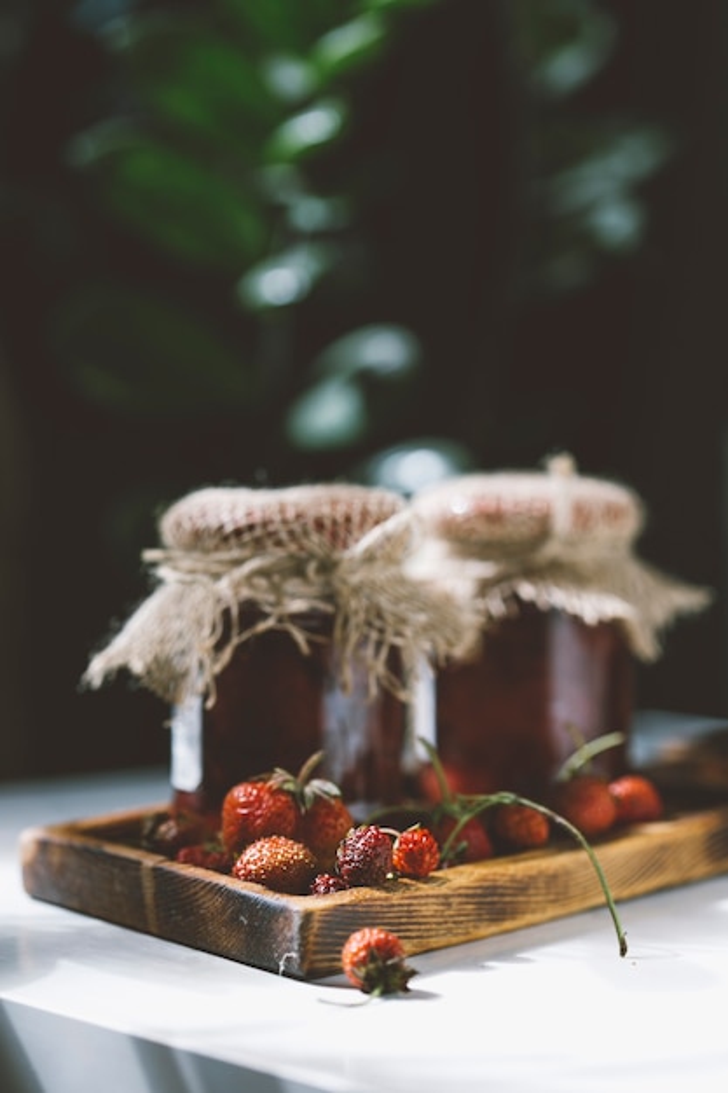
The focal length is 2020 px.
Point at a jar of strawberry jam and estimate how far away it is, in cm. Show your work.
Position in the image: (283, 638)
Edge pixels: (210, 812), (304, 488)
Apparent size = sqrt((304 - 210)^2 + (812 - 488)^2) = 337 px
Real size ≈ 10.0 cm
Distance = focal length * real size / apparent size = 2020 * 10.0 / 337 = 59.9 cm
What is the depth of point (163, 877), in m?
0.56
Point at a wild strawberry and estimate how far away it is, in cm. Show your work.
Position in the image: (278, 865)
Edge pixels: (238, 858), (315, 872)
Apparent size = sqrt((315 - 238)^2 + (872 - 858)^2) = 78 px
Real size ≈ 2.1 cm
Distance = focal length * real size / apparent size = 2020 * 2.1 / 78 = 54.4 cm
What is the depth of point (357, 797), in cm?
60.5
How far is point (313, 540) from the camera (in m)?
0.59
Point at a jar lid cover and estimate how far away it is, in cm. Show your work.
Position in the image: (276, 515)
Edge pixels: (159, 524), (402, 507)
Apparent size = sqrt((402 - 159)^2 + (524 - 507)^2) = 244 px
Real size ≈ 7.2 cm
Distance = focal length * real size / apparent size = 2020 * 7.2 / 244 = 59.6 cm
